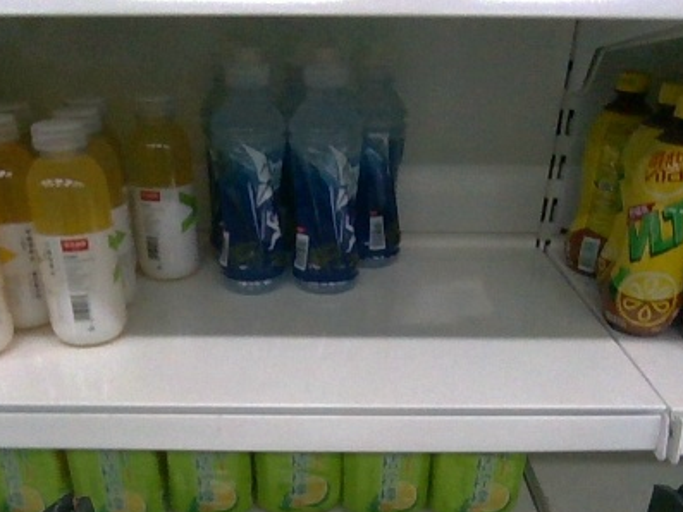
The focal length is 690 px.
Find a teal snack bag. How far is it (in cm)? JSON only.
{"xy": [119, 480], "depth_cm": 71.6}
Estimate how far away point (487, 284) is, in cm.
71.6
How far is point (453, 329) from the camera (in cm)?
63.2
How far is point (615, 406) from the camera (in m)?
0.519
